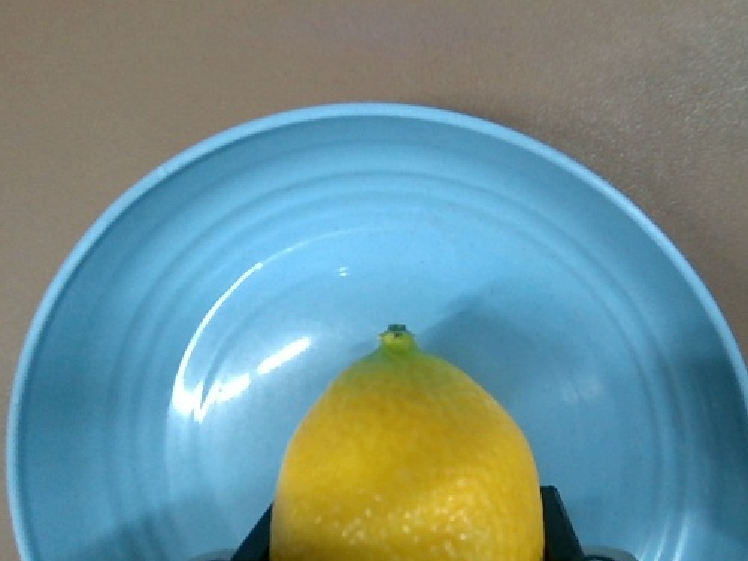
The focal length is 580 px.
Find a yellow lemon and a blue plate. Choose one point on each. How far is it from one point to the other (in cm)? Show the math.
Yellow lemon: at (411, 511), depth: about 11.0 cm
Blue plate: at (603, 297), depth: about 15.6 cm
Offset in the image plane: about 6.3 cm
Depth offset = 15.6 - 11.0 = 4.6 cm
Distance = sqrt(offset in the image plane^2 + depth offset^2) = sqrt(6.3^2 + 4.6^2) = 7.8 cm
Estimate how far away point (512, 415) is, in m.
0.165
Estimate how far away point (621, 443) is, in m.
0.162
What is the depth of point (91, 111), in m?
0.173
